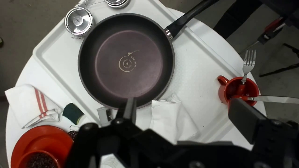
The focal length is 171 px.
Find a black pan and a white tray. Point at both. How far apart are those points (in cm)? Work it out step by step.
Black pan: at (128, 61), depth ~ 60.9 cm
White tray: at (196, 76), depth ~ 57.5 cm
Gap in the image plane ~ 23.9 cm
Depth gap = 60.9 - 57.5 = 3.4 cm
Distance = sqrt(gap in the image plane**2 + depth gap**2) = sqrt(23.9**2 + 3.4**2) = 24.1 cm
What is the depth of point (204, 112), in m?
0.56
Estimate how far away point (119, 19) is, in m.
0.58
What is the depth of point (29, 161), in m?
0.60
